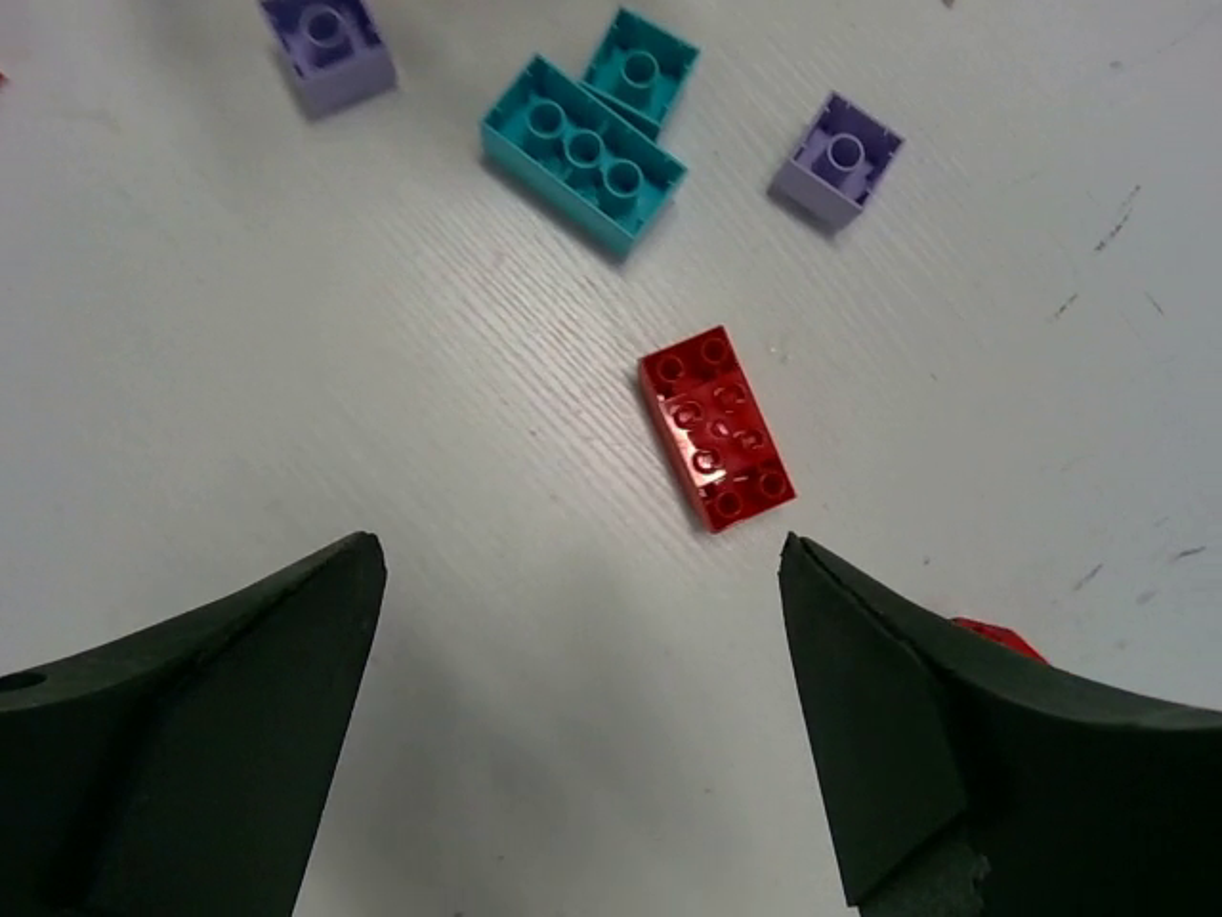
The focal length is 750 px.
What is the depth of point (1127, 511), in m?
0.28
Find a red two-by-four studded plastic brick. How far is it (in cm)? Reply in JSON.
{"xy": [697, 392], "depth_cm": 25.0}
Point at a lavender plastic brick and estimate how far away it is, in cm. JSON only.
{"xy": [846, 151], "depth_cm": 26.2}
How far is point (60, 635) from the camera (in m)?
0.24
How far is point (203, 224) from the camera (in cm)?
25.2
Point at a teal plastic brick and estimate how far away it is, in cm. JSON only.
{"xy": [548, 132], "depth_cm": 25.7}
